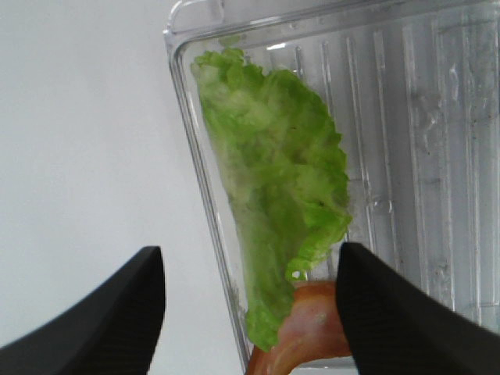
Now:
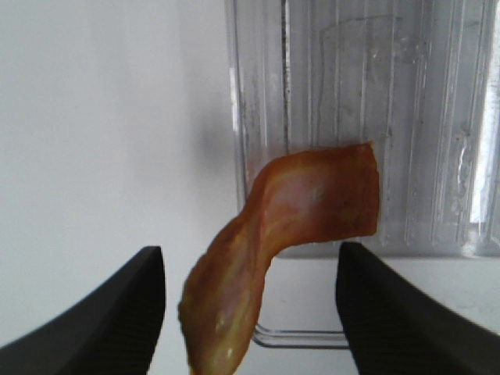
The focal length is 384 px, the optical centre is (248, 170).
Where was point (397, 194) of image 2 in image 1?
hidden
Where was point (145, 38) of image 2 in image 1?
[165, 207]
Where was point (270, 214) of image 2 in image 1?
[279, 344]
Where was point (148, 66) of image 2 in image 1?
[170, 226]
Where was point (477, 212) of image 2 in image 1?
hidden
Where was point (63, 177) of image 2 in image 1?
hidden
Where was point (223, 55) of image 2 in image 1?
[227, 215]
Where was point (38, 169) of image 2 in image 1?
hidden
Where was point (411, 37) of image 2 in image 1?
[381, 195]
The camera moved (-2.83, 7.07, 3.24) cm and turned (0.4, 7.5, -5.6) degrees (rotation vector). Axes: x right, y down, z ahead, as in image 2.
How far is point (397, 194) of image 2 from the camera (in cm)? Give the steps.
Match in image 1: hidden, so can't triangulate
Estimated depth: about 17.3 cm
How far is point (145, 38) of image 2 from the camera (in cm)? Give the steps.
Match in image 1: (165, 207)
Lens distortion: small
With the camera's turn undone = (165, 207) rotated by (-0.4, -7.5, 5.6) degrees = (107, 200)
Shift in y = 200 - 38 = 162 px
Pixels from centre = 200 - 170 = 30 px
Depth = (focal length * move down - pixels from centre * move ahead) / shift = (384 * 7.07 - 30 * 3.24) / 162 = (2714.88 - 97.2) / 162 = 2617.68 / 162 = 16.2 cm
